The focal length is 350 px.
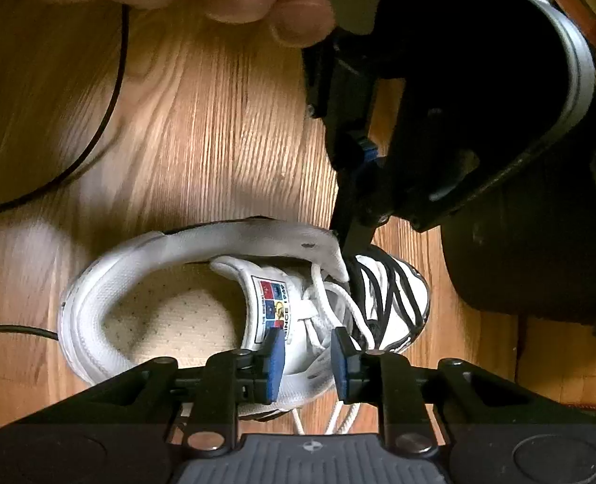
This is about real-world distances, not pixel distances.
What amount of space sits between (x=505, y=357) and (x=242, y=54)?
55.8cm

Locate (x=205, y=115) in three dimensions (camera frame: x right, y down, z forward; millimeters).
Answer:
(-76, -105, 271)

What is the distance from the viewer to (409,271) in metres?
0.285

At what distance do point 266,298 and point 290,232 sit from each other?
34 mm

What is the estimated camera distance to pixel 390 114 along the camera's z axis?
1.311ft

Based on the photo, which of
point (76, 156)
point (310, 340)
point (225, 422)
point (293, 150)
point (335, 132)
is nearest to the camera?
point (225, 422)

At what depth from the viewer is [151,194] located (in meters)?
0.239

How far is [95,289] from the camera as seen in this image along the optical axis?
11.7 cm

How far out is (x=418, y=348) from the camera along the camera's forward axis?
0.360 m

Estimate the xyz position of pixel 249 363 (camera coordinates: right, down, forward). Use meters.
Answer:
(-0.014, 0.035, 0.096)

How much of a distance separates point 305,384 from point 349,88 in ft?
0.451

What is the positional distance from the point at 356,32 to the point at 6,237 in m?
0.237

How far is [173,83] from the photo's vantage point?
0.259m

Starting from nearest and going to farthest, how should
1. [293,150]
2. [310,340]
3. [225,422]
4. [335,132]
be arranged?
1. [225,422]
2. [335,132]
3. [310,340]
4. [293,150]

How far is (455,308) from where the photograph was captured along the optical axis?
0.409 m

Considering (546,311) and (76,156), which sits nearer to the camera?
(76,156)

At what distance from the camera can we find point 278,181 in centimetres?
29.9

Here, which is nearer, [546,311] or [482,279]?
[546,311]

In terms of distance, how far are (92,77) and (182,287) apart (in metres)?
0.182

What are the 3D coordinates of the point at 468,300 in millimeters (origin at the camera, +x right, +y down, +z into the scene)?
(221, 74, 413)

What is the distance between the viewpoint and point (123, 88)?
0.772 feet

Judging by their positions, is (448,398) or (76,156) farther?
(76,156)

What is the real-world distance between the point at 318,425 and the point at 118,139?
286 millimetres
